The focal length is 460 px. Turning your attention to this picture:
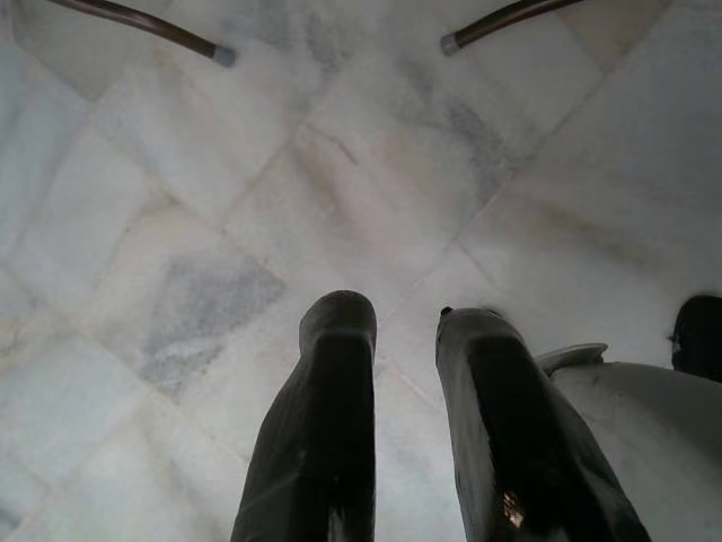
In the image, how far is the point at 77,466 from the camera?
0.70 metres

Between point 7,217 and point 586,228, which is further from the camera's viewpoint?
point 7,217

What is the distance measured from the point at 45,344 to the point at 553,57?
0.86 m

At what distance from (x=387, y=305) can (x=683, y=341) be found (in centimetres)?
38.9

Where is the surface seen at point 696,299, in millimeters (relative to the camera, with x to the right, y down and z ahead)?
(432, 39, 590)

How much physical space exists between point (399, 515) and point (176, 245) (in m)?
0.51

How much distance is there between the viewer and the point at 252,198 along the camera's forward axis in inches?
26.14

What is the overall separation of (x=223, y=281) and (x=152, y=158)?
21.6 centimetres

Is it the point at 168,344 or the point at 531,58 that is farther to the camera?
the point at 168,344

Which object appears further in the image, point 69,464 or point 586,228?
point 69,464

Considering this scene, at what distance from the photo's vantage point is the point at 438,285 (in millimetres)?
632

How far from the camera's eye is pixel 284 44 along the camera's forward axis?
0.66 m

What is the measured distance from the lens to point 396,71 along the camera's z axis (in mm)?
637

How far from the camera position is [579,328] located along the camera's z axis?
0.61 meters

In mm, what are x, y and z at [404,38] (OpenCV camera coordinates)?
(54, -324, 636)

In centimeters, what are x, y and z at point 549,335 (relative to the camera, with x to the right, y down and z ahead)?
(24.8, 8.9, 61.4)

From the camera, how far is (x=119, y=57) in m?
0.69

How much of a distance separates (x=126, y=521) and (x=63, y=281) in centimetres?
38.2

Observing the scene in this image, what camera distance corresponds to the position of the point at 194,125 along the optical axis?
2.204 feet

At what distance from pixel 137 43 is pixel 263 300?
43.5 cm

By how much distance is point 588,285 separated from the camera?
608mm
